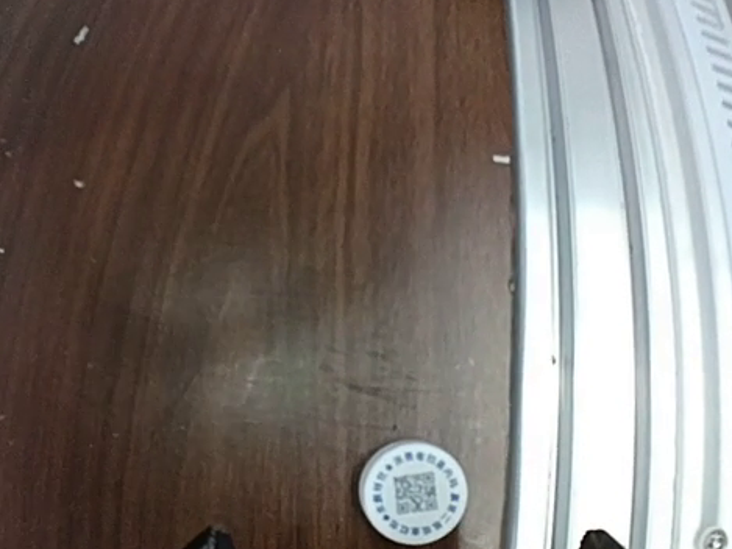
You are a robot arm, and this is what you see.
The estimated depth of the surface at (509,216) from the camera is 17.2 cm.
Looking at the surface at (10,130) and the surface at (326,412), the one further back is the surface at (10,130).
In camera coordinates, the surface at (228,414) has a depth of 14.9 cm.
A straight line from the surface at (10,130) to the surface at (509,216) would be 19.8 cm long.
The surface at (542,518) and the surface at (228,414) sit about 10.0 cm from each other.
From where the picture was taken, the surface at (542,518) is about 14.2 cm away.
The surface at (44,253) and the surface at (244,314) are 7.8 cm apart.
